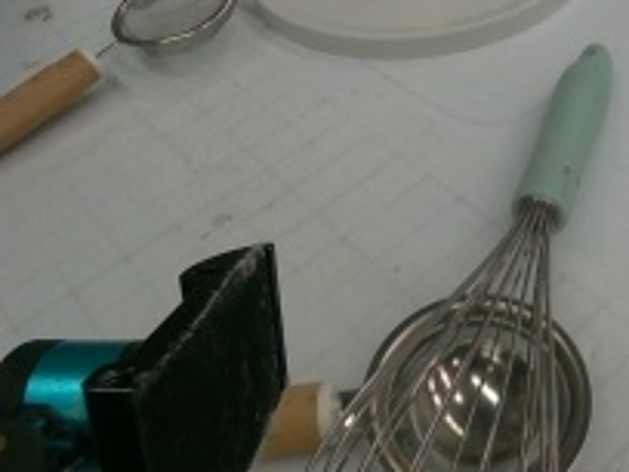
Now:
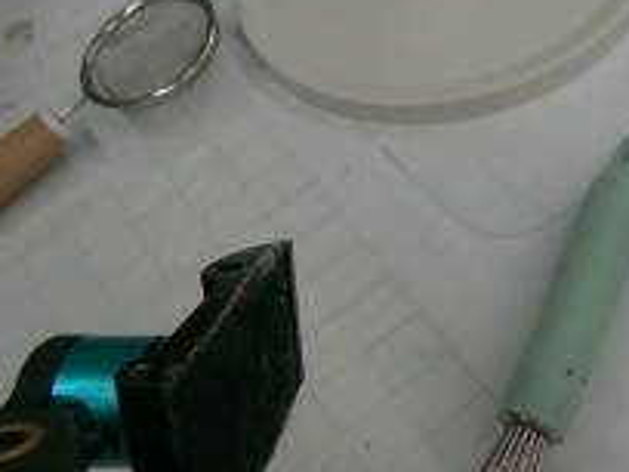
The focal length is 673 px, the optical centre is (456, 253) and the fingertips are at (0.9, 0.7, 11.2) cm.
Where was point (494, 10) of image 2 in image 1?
out of view
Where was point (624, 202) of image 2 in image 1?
[589, 79]
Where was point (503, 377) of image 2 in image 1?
[508, 203]
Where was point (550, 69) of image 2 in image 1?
[518, 12]
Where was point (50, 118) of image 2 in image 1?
[88, 52]
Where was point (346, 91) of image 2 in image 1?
[351, 32]
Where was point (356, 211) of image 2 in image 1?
[366, 116]
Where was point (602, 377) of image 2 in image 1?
[586, 204]
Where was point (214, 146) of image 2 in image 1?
[233, 82]
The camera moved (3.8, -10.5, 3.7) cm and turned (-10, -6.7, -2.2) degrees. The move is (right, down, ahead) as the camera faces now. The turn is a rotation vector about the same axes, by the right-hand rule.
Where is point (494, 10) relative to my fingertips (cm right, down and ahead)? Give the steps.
In image 1: out of view, so can't triangulate
Estimated depth ≈ 29.7 cm
Right of the camera = (x - centre x) · depth / focal length = (494 - 456) · 29.7 / 673 = 1.7 cm
Down from the camera = (y - centre y) · depth / focal length = (10 - 253) · 29.7 / 673 = -10.7 cm
Offset = (right, down, depth) - fingertips = (1.7, -10.7, 29.7) - (0.9, 0.7, 11.2) = (0.8, -11.4, 18.5) cm
Would closing now pinch that exact spot? no
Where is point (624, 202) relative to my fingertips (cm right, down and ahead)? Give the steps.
In image 1: (589, 79)
Lens distortion: small
Without the rotation = (589, 79) rotated by (10, 6.7, 2.2) degrees = (695, -54)
Parallax in y = -54 - 202 = -256 px
Pixels from centre = -54 - 253 = -307 px
Depth = (focal length · move down - pixels from centre · move ahead) / parallax = (673 · (-10.5) - (-307) · 3.7) / (-256) = (-7066.5 - (-1135.9)) / (-256) = -5930.6 / (-256) = 23.2 cm
Right of the camera = (x - centre x) · depth / focal length = (624 - 456) · 23.2 / 673 = 5.8 cm
Down from the camera = (y - centre y) · depth / focal length = (202 - 253) · 23.2 / 673 = -1.8 cm
Offset = (right, down, depth) - fingertips = (5.8, -1.8, 23.2) - (0.9, 0.7, 11.2) = (4.9, -2.5, 12.0) cm
Would closing now pinch that exact spot? no
